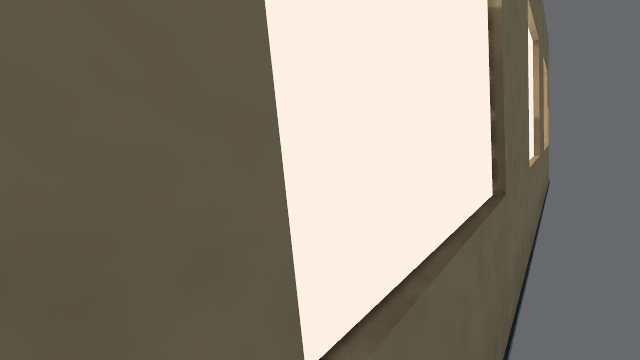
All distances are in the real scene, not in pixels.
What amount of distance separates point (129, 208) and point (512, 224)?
2.367 metres

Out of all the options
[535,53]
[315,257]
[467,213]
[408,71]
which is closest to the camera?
[315,257]

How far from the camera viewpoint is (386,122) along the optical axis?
2.294ft

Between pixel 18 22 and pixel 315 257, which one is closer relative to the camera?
pixel 18 22

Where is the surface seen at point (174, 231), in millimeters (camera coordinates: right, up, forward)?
(-139, -49, 249)

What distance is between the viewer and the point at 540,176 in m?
4.439

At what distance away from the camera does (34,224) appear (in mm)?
183

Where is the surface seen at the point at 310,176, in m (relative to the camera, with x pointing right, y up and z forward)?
(-0.018, 0.007, 0.488)

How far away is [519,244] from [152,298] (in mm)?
2804

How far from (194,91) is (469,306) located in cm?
121.9

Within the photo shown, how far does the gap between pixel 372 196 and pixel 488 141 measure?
141.7 cm

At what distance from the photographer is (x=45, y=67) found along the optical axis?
0.187 metres

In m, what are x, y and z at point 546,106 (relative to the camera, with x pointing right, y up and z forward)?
(5.645, 1.832, 6.512)

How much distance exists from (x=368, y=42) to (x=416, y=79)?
28.5 centimetres

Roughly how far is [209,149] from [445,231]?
3.367ft

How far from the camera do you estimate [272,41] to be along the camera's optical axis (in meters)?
0.424

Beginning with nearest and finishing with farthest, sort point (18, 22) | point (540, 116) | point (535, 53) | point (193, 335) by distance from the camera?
point (18, 22) → point (193, 335) → point (535, 53) → point (540, 116)

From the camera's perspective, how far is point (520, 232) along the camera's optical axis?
2318mm

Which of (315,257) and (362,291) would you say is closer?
(315,257)

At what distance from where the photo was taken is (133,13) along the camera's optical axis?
0.225m

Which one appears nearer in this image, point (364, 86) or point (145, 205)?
point (145, 205)

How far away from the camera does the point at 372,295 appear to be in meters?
0.649

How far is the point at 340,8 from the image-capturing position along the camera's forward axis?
0.554 metres
